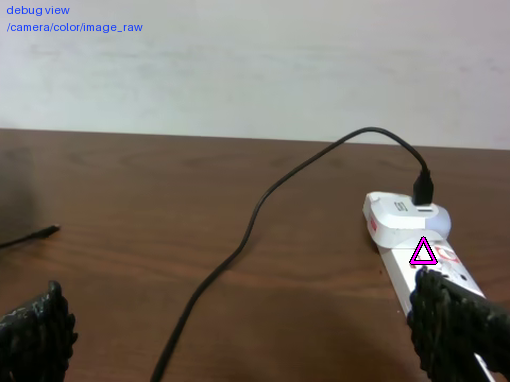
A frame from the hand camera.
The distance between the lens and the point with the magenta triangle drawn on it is 32.0 centimeters.
